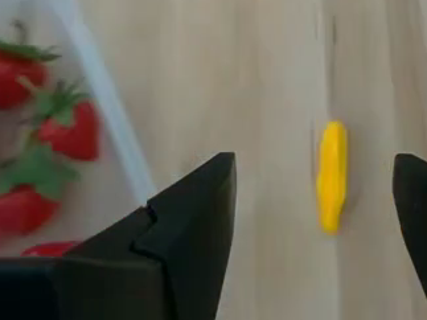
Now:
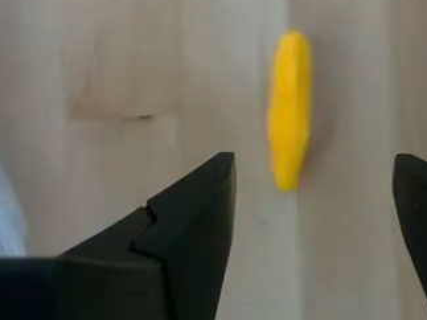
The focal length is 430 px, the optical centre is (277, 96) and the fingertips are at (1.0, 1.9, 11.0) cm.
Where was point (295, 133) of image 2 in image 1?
[337, 191]
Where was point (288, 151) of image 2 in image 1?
[332, 204]
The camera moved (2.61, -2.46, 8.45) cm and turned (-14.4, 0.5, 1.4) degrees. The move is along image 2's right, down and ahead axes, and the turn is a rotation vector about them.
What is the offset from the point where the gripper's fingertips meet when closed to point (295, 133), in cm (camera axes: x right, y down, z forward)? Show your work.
Match in image 1: (337, 191)
Lens distortion: small
Corrected for the turn = (337, 191) rotated by (14.4, -0.5, -1.4) degrees = (333, 80)
Shift in y = 80 - 133 = -53 px
Pixels from centre = 80 - 96 = -16 px
Depth = (focal length · move down - pixels from centre · move ahead) / shift = (430 · (-2.46) - (-16) · 8.45) / (-53) = (-1057.8 - (-135.2)) / (-53) = -922.6 / (-53) = 17.4 cm
Right of the camera = (x - centre x) · depth / focal length = (295 - 277) · 17.4 / 430 = 0.7 cm
Down from the camera = (y - centre y) · depth / focal length = (133 - 96) · 17.4 / 430 = 1.5 cm
Offset = (right, down, depth) - fingertips = (0.7, 1.5, 17.4) - (1.0, 1.9, 11.0) = (-0.3, -0.4, 6.4) cm
Would closing now pinch that exact spot? no
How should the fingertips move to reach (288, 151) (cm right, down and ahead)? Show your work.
Match in image 1: (332, 204)
Lens distortion: small
Corrected for the turn = (332, 204) rotated by (14.4, -0.5, -1.4) degrees = (328, 92)
Shift in y = 92 - 151 = -59 px
Pixels from centre = 92 - 96 = -4 px
Depth = (focal length · move down - pixels from centre · move ahead) / shift = (430 · (-2.46) - (-4) · 8.45) / (-59) = (-1057.8 - (-33.8)) / (-59) = -1024 / (-59) = 17.4 cm
Right of the camera = (x - centre x) · depth / focal length = (288 - 277) · 17.4 / 430 = 0.4 cm
Down from the camera = (y - centre y) · depth / focal length = (151 - 96) · 17.4 / 430 = 2.2 cm
Offset = (right, down, depth) - fingertips = (0.4, 2.2, 17.4) - (1.0, 1.9, 11.0) = (-0.6, 0.3, 6.4) cm
Would closing now pinch that exact spot? no
